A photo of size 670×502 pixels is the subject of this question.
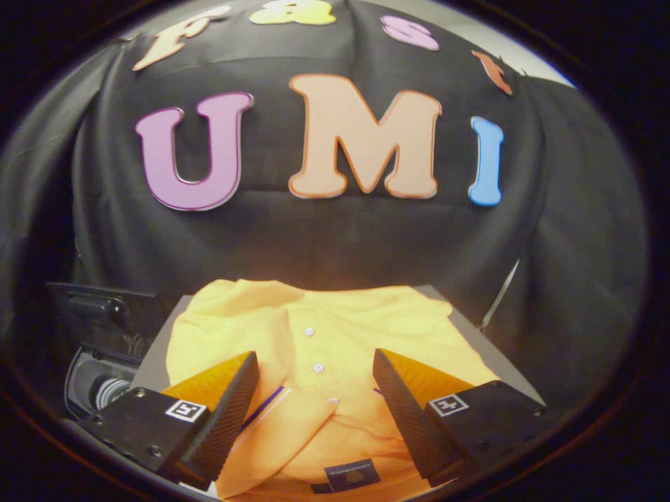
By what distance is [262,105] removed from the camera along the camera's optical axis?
1.146 feet

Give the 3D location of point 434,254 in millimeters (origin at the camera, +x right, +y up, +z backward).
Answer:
(268, -8, -576)

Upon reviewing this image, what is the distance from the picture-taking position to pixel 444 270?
2.001ft

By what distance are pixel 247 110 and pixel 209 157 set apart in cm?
14.1

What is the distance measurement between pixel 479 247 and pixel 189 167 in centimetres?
80.5

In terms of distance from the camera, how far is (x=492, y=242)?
0.59m

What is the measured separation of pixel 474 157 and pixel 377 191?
0.987 ft

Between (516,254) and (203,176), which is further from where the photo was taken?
(516,254)

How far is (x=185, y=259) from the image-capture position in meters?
0.50

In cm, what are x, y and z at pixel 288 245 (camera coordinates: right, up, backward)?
(-10.6, 1.4, -51.6)

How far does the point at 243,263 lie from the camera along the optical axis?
0.53m

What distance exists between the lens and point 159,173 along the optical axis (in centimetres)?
39.3

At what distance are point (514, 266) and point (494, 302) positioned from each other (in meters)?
0.20

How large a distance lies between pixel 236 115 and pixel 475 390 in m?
0.54

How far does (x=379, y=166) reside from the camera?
0.44 m

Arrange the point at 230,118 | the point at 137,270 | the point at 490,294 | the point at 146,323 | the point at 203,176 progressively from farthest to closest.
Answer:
1. the point at 490,294
2. the point at 146,323
3. the point at 137,270
4. the point at 203,176
5. the point at 230,118

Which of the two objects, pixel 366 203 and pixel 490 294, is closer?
pixel 366 203

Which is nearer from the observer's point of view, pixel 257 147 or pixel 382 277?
pixel 257 147

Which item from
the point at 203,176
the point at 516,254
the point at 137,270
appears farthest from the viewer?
the point at 516,254

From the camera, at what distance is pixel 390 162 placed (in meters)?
0.44

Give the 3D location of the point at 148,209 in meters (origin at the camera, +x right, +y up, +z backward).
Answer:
(-0.466, 0.128, -0.427)

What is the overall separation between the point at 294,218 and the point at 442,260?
418 millimetres

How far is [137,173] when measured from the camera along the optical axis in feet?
1.24
